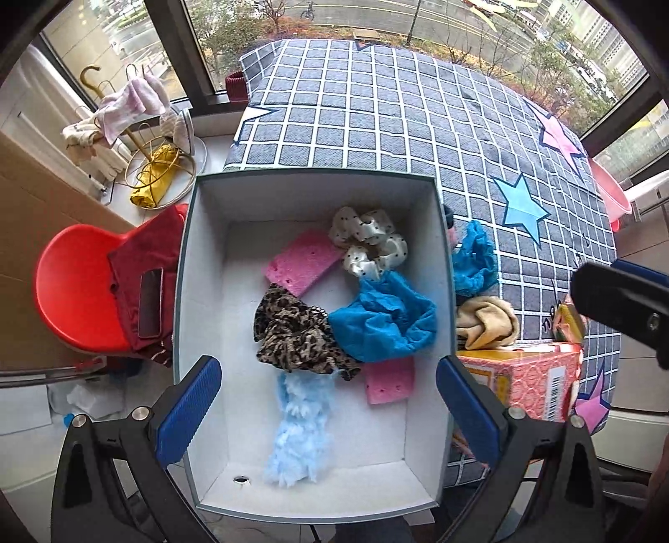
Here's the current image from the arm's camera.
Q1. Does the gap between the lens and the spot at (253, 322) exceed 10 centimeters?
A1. yes

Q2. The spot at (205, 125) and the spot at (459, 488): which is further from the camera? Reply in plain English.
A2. The spot at (205, 125), by depth.

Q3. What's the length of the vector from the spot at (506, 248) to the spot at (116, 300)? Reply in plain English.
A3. About 80 centimeters.

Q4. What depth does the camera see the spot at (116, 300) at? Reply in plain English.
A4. 48 centimeters or so.

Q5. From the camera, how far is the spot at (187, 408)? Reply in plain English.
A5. I'd say 8 centimeters.

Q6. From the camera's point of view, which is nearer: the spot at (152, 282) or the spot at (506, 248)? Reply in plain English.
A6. The spot at (506, 248).

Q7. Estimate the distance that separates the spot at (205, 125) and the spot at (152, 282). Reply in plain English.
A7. It's about 77 centimeters.

